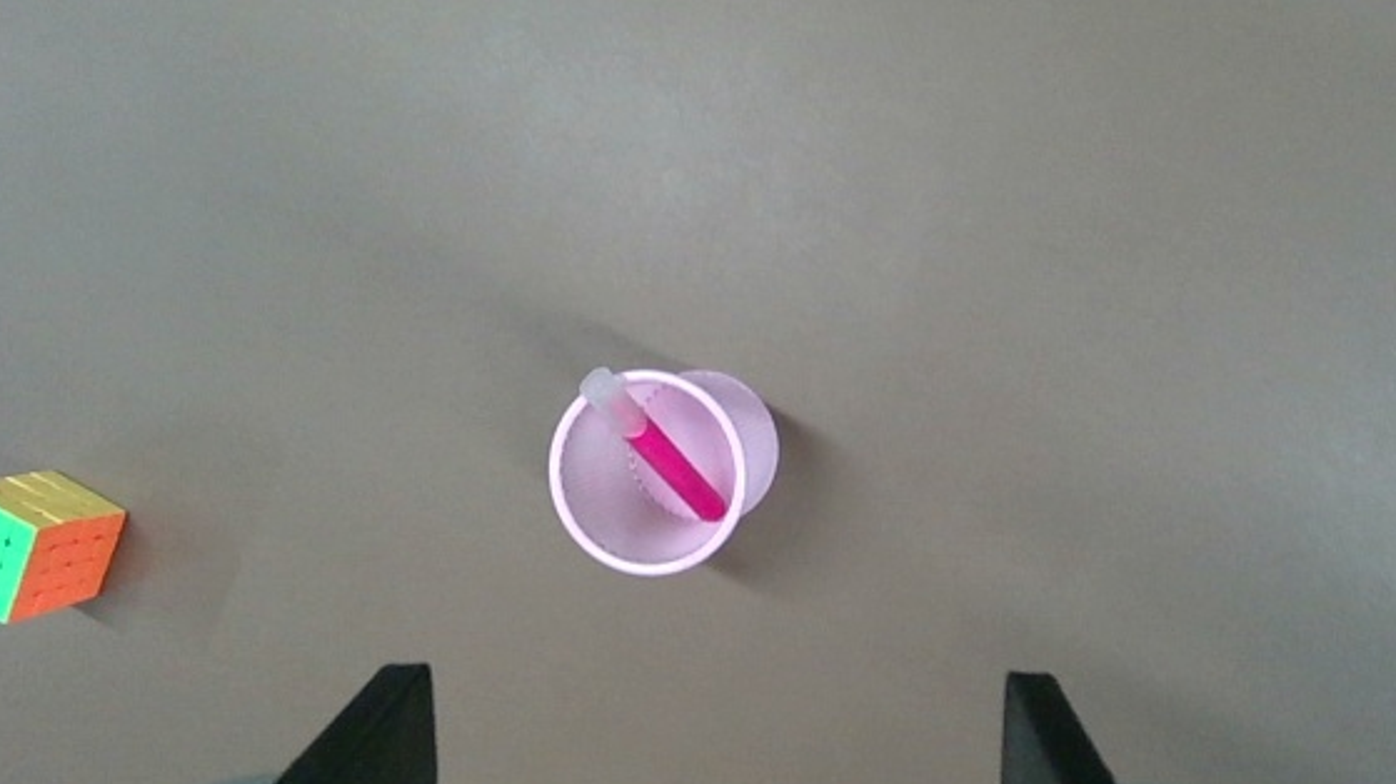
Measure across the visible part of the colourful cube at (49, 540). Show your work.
True size ≈ 8.2 cm
Edge pixels: (49, 473), (49, 610)
Size in the image = 610 - 473 = 137 px
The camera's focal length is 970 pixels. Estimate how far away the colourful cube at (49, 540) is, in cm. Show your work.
Distance = focal length · true size / size in the image = 970 · 8.2 / 137 = 58.1 cm
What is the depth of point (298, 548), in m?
0.559
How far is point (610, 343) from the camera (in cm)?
51.9
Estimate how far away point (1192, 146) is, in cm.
46.1
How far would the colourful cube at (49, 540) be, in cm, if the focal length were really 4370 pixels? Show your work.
Distance = focal length · true size / size in the image = 4370 · 8.2 / 137 = 261.6 cm
